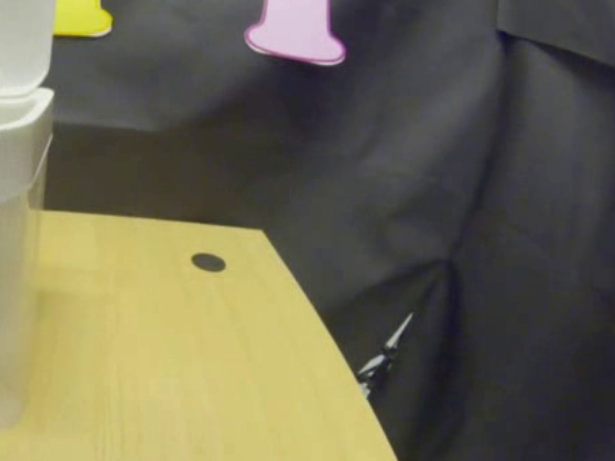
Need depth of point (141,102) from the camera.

Somewhere near 62.6 centimetres.

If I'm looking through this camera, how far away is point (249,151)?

Depth: 73.5 centimetres.

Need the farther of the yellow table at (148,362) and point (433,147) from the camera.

Point (433,147) is deeper.

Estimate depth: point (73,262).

Point (73,262) sits about 54.1 centimetres away.

